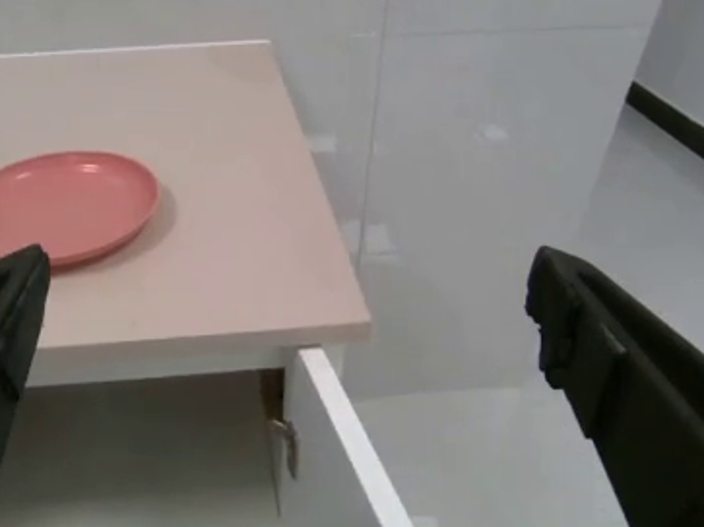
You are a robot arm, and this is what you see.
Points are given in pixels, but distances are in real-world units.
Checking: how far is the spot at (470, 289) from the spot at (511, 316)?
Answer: 0.136m
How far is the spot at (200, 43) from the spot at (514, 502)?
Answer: 0.956m
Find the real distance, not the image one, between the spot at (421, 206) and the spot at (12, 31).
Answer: 0.718m
